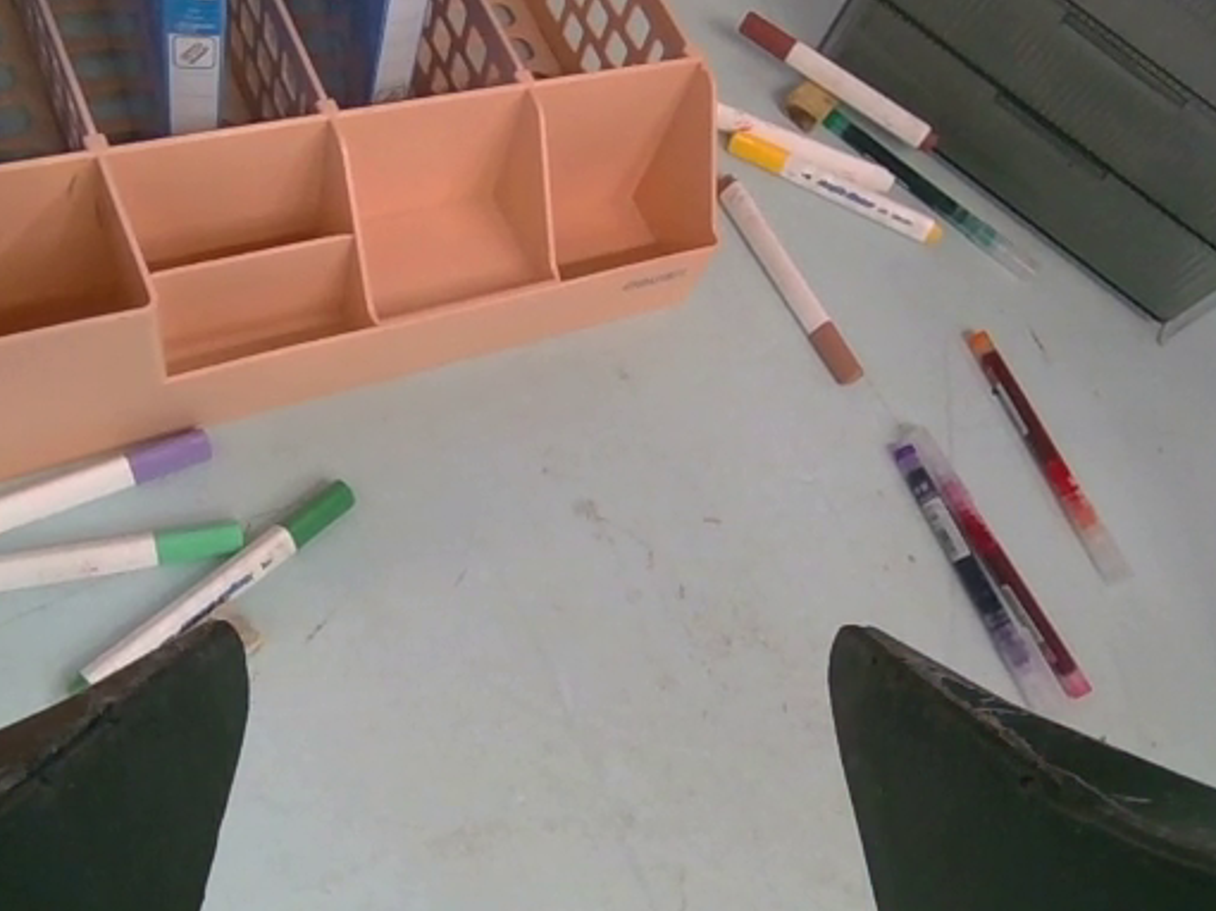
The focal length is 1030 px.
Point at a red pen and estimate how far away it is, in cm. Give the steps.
Location: (1081, 513)
Edges: (973, 330), (1120, 581)
Apparent size = √((1120 − 973)² + (581 − 330)²) = 291 px
Actual size ≈ 14.3 cm
Distance = focal length × actual size ÷ apparent size = 1030 × 14.3 ÷ 291 = 50.6 cm
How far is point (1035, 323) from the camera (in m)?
0.547
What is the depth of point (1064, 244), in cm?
56.5
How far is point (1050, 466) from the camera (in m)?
0.502
